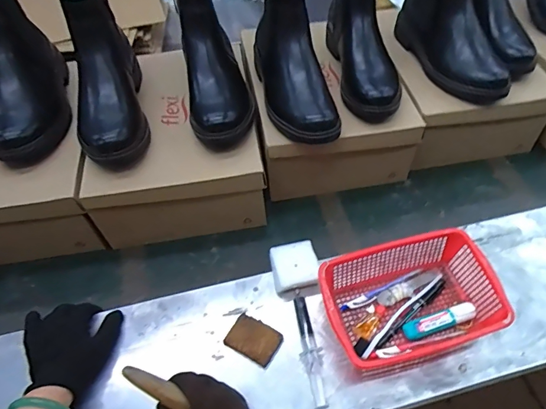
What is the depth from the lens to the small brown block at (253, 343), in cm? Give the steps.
Edge pixels: (232, 326), (276, 353)
Actual size across the view ≈ 6.9 cm
Size in the image = √((276 - 232)² + (353 - 326)²) = 52 px
Focal length ≈ 420 px
Distance from the camera = focal length × actual size / size in the image = 420 × 6.9 / 52 = 55.7 cm
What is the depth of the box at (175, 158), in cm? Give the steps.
Edge pixels: (171, 51), (171, 240)
Actual size across the view ≈ 32.4 cm
Size in the image = 240 - 51 = 189 px
Distance from the camera = focal length × actual size / size in the image = 420 × 32.4 / 189 = 72.0 cm
